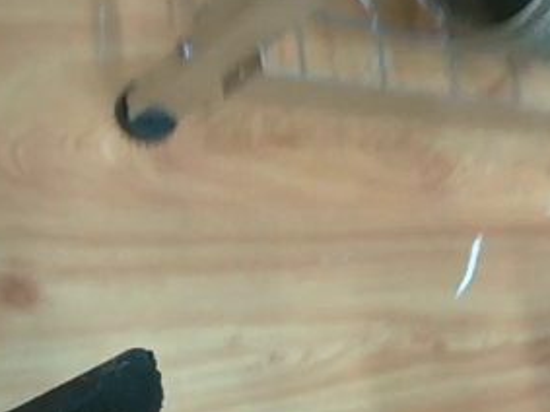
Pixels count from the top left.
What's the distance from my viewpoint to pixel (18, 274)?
30.1cm
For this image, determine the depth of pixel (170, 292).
32.6cm
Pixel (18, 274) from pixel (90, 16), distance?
10.3cm
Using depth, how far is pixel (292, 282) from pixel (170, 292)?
5.3cm
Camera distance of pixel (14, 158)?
31.1cm
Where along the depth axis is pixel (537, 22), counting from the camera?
31.9cm
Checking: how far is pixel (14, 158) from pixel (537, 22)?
19.9cm
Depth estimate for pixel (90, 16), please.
33.6cm
